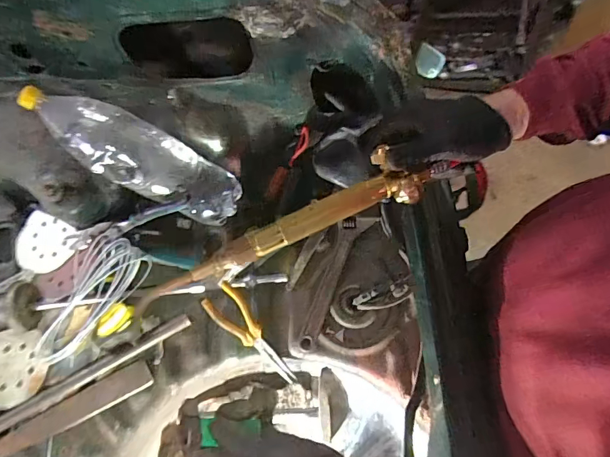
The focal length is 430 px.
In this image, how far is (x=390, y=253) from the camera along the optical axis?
75.1 centimetres

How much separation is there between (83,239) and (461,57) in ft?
4.898

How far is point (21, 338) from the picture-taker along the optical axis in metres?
0.719

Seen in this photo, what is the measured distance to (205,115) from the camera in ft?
2.379

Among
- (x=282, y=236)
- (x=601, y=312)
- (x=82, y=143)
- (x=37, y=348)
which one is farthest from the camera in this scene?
(x=37, y=348)

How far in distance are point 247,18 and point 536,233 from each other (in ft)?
1.392

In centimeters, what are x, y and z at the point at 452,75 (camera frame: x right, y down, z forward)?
(56.1, -58.2, 161.9)

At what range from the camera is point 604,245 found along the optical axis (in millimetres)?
306

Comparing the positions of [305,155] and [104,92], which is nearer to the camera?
[104,92]

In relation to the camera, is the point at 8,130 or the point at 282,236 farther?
the point at 8,130

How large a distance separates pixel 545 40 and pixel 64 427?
6.036 ft

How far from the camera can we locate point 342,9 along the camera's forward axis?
1.807ft

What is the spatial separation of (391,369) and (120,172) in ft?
1.748

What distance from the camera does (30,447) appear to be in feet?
2.231

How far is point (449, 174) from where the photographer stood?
460mm

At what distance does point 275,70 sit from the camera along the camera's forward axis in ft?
2.168

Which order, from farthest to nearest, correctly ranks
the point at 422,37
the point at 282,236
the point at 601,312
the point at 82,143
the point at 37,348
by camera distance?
1. the point at 422,37
2. the point at 37,348
3. the point at 82,143
4. the point at 282,236
5. the point at 601,312

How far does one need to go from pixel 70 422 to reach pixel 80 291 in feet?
0.693

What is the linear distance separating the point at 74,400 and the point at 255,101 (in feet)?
1.870

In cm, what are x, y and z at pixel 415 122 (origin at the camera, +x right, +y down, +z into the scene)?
(11.6, -11.1, 44.8)

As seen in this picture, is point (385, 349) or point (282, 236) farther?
point (385, 349)

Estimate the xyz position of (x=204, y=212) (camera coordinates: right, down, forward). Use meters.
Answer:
(-0.168, -0.027, 0.713)

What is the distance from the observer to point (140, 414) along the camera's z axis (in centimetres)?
70.2
